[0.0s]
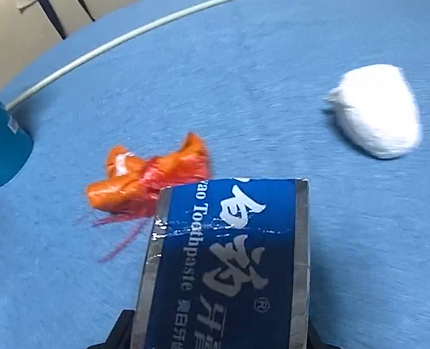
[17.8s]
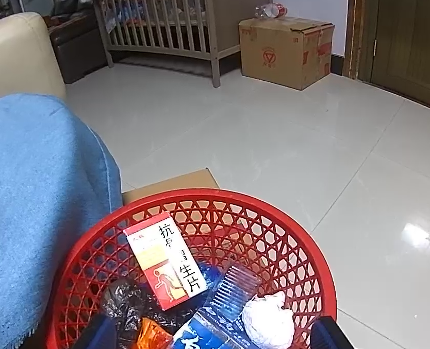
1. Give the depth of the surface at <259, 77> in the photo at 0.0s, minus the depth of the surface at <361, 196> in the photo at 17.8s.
-0.842 m
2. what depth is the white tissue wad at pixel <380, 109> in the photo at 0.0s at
0.152 m
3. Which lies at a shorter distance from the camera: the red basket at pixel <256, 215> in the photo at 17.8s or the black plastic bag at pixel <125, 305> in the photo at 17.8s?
The black plastic bag
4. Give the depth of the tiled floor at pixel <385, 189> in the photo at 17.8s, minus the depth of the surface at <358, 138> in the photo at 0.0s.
0.946 m
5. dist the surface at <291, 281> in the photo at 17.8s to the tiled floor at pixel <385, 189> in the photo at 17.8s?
1.011 m
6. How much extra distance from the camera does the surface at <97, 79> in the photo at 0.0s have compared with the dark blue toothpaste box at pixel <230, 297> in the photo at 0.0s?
0.226 m
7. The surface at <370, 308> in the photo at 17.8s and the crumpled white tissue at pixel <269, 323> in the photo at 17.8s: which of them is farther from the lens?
The surface at <370, 308> in the photo at 17.8s
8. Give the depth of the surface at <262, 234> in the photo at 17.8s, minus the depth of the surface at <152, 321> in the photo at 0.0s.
0.219 m
